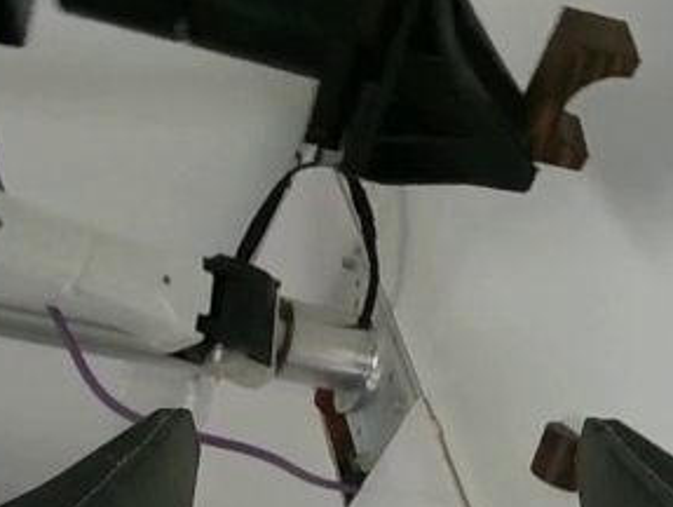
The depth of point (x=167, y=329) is 25.4 in.
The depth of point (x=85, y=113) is 38.8 in.
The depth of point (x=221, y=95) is 39.5 in.
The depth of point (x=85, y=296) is 24.1 in.
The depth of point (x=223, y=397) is 41.2 in.
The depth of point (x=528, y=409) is 22.0 in.
